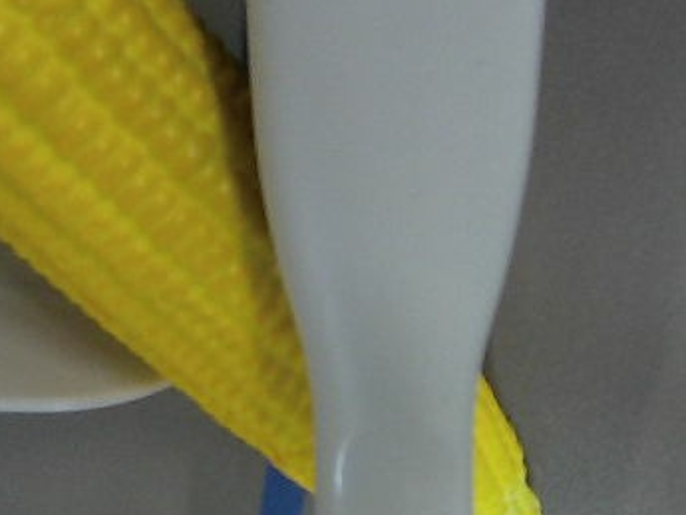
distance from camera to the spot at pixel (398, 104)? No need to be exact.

123 mm

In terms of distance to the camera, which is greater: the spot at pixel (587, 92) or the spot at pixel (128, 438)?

the spot at pixel (128, 438)

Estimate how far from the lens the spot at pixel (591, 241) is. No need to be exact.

197 mm

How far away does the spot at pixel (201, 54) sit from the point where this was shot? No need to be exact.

145 mm

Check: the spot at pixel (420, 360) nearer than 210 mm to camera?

yes

